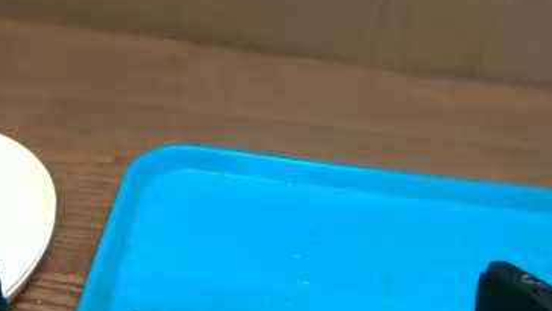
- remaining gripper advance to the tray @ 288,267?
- 16.3 centimeters
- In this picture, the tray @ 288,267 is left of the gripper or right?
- Right
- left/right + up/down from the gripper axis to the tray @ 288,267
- 3.2 centimeters right and 15.3 centimeters down
